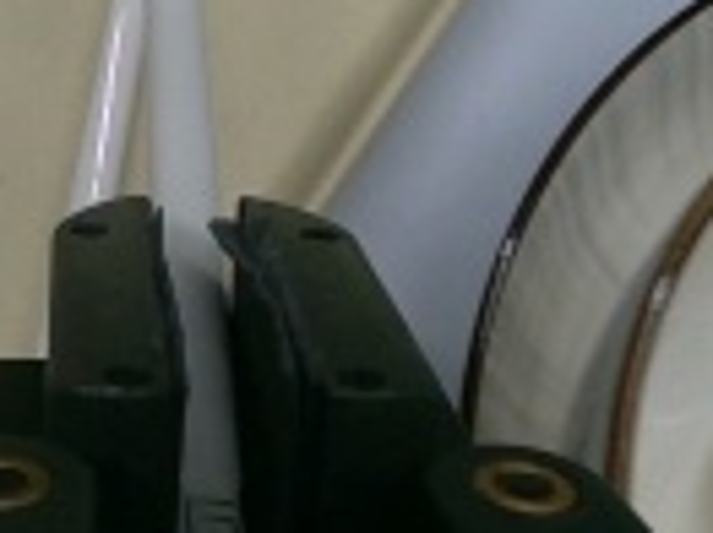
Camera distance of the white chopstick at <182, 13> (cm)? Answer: around 15.9 centimeters
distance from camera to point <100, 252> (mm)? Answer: around 98 millimeters
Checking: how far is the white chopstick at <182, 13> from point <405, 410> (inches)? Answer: around 3.7 inches
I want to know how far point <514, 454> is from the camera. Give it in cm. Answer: around 7.9 centimeters
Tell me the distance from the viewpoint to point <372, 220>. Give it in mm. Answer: around 242 millimeters
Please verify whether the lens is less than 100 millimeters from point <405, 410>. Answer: yes
